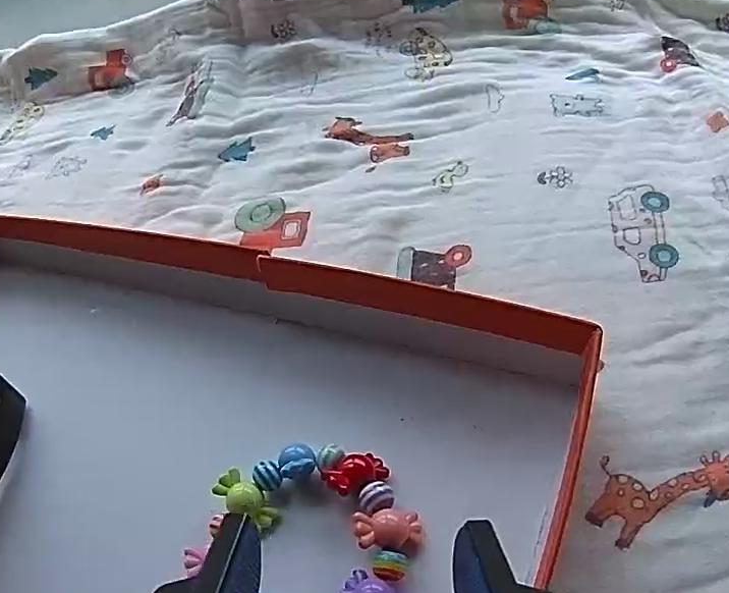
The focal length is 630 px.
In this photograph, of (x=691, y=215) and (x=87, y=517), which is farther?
(x=691, y=215)

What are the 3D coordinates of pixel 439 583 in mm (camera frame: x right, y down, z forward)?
(21, 79, 160)

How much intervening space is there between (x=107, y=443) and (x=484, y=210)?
175mm

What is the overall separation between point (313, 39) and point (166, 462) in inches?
10.15

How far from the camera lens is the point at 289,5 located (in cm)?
35.2

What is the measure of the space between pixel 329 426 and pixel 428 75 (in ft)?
0.694

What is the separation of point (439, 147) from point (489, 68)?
0.074 meters

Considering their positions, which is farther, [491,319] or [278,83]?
[278,83]

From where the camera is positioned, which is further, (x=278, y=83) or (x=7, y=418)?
(x=278, y=83)

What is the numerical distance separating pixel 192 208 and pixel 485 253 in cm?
13.7

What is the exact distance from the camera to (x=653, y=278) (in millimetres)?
222

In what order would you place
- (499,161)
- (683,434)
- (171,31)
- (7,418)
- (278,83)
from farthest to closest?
(171,31) → (278,83) → (499,161) → (7,418) → (683,434)

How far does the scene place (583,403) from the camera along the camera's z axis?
0.531 ft

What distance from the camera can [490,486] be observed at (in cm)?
17.8

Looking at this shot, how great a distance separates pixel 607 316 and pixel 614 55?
190 mm

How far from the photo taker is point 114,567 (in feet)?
0.574

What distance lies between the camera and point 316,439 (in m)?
0.197

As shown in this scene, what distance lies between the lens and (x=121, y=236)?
0.243m

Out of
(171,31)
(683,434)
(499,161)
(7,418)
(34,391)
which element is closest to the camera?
(683,434)

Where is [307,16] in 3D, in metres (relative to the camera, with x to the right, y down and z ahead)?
(-0.033, -0.171, 0.354)

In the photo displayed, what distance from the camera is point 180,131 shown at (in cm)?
31.8

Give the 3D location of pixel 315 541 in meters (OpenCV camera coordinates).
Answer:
(-0.014, 0.072, 0.174)

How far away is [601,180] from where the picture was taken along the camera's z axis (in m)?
0.261
